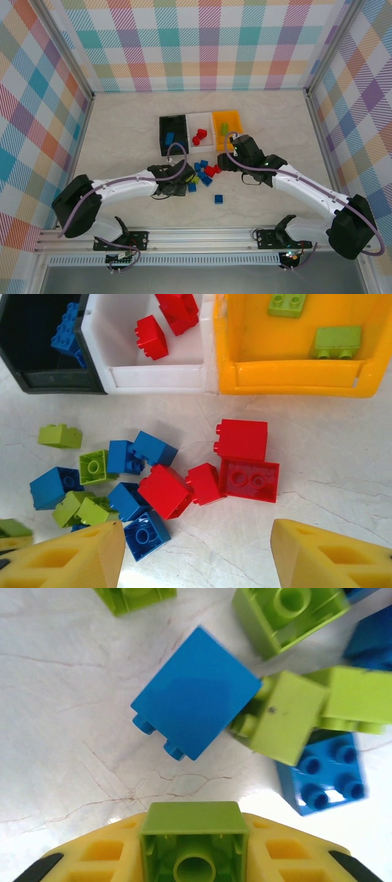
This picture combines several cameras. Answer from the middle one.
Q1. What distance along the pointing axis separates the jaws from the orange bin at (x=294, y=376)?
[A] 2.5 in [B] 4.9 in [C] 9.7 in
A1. B

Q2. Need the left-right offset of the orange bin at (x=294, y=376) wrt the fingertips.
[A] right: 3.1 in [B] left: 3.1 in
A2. A

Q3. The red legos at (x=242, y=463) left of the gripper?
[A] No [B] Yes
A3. A

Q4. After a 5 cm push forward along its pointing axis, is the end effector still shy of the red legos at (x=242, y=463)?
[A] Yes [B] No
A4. A

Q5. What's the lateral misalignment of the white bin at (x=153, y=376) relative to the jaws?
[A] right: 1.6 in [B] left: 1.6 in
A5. B

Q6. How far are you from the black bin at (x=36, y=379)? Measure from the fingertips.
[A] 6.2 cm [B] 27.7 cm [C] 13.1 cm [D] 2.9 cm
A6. B

